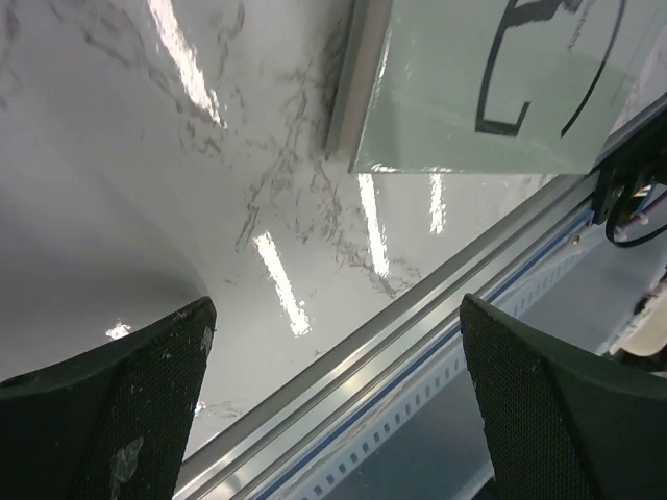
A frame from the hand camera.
What's the range from the camera to the spot at pixel (x=337, y=167) in centimetres?
16.3 centimeters
What's the range from the camera to the spot at pixel (x=102, y=453) in centimetres?
8.1 centimeters
What's the range from the camera to the spot at pixel (x=48, y=226) in centimetres?
11.0 centimeters
What's the range from the camera to the spot at pixel (x=414, y=213) in centimetres?
20.8 centimeters
What's the range from the camera to the spot at pixel (x=428, y=60) in centimetres?
14.0 centimeters
What's the range from the camera to the spot at pixel (x=515, y=144) in centimetres?
19.9 centimeters
Judge whether the spot at pixel (x=260, y=238) lies more than 7 centimeters away from the camera.
yes
